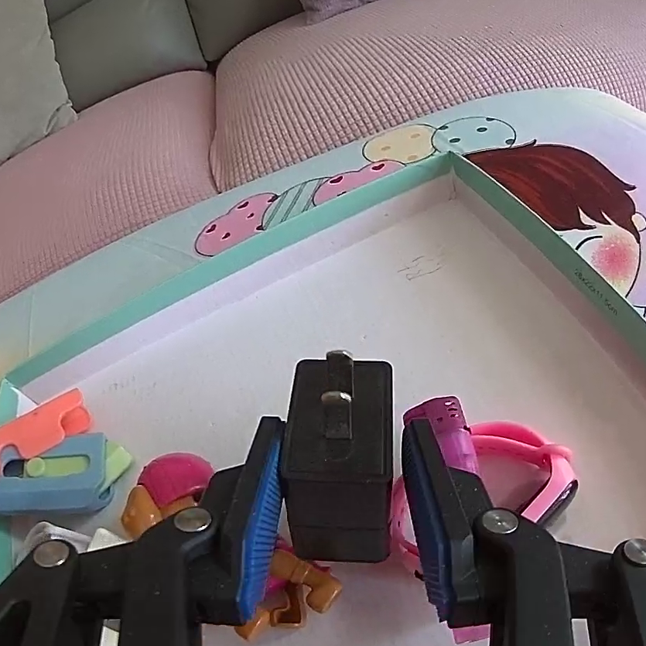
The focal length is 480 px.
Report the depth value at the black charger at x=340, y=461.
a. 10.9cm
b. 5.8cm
a. 10.9cm
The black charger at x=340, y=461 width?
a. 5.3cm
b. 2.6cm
b. 2.6cm
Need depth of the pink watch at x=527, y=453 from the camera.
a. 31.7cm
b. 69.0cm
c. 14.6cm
c. 14.6cm
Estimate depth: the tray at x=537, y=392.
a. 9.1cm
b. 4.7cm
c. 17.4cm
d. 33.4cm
c. 17.4cm
